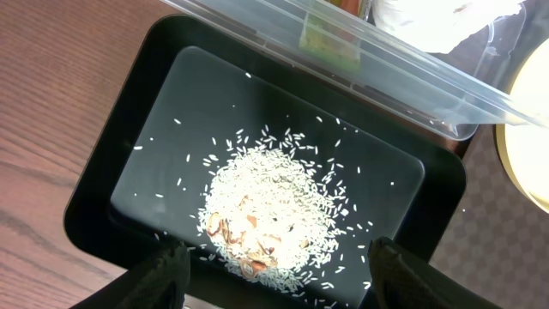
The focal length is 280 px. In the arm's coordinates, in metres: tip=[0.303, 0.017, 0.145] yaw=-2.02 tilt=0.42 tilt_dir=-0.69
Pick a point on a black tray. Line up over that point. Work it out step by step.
Black tray: at (185, 48)
Going straight down, the gripper lands at: (257, 186)
Gap right in the image ≈ -0.060 m
Gap up in the image ≈ 0.116 m
Image right, in the arm's axes = (cos(yaw), sin(yaw)) = (cos(-2.02), sin(-2.02)) = (-0.434, -0.901)
Image up, in the arm's axes = (-sin(yaw), cos(yaw)) = (0.901, -0.434)
Move = gap right × image right + gap up × image up = -0.060 × (-0.434, -0.901) + 0.116 × (0.901, -0.434) = (0.131, 0.004) m
Target = tip + move = (0.303, 0.017) + (0.131, 0.004) = (0.434, 0.021) m
Length of the move = √(0.131² + 0.004²) = 0.131 m
Lined up to begin with (within 0.02 m)? 0.131 ≥ 0.02, so no
